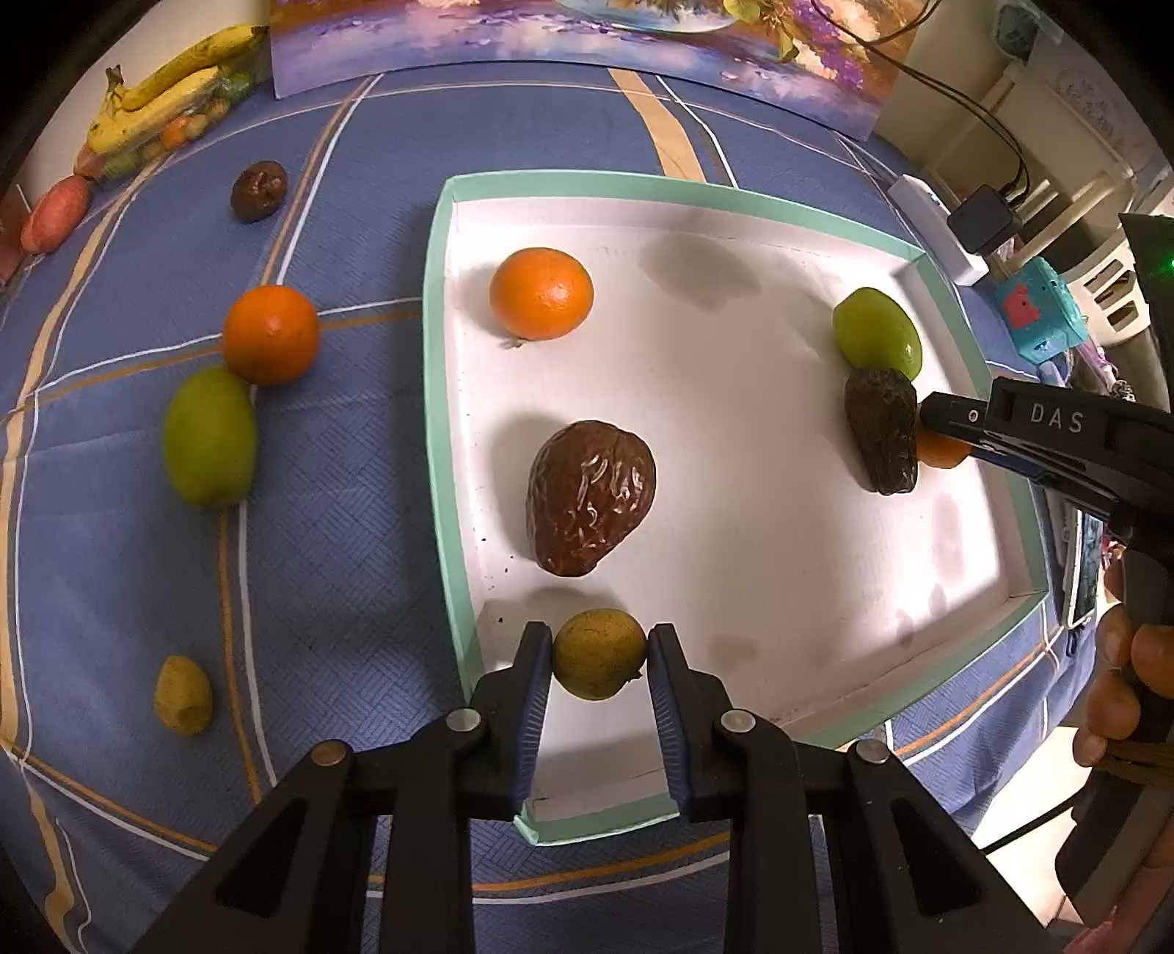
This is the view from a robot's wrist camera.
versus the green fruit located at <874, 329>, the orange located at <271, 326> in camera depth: closer
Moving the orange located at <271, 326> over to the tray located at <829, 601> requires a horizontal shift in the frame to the right.
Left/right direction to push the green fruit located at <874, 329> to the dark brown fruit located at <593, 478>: left.
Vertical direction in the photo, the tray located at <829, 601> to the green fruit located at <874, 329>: up.
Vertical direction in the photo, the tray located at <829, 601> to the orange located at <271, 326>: up.
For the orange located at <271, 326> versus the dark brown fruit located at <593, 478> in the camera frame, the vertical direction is up.
